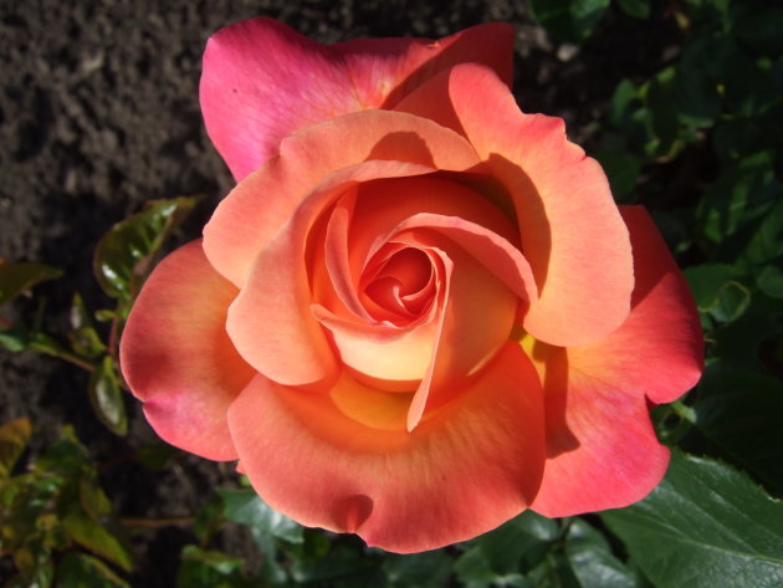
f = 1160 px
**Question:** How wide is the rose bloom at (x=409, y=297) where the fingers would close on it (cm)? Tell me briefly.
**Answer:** Edge to edge, the rose bloom at (x=409, y=297) spans 9.6 centimetres.

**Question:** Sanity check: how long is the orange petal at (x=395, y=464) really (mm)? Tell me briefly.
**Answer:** The object referred to as the orange petal at (x=395, y=464) is roughly 48 millimetres long.

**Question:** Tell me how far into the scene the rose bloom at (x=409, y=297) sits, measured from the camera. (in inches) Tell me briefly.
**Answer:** The estimated depth of the rose bloom at (x=409, y=297) from the camera is 7.4 inches.

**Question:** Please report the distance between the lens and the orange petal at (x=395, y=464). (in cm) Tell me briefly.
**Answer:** The distance from the camera to the orange petal at (x=395, y=464) is 18.8 centimetres.

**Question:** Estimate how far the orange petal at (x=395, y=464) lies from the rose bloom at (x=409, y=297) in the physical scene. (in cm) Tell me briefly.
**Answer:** Between the rose bloom at (x=409, y=297) and the orange petal at (x=395, y=464), the distance is 2.7 centimetres.

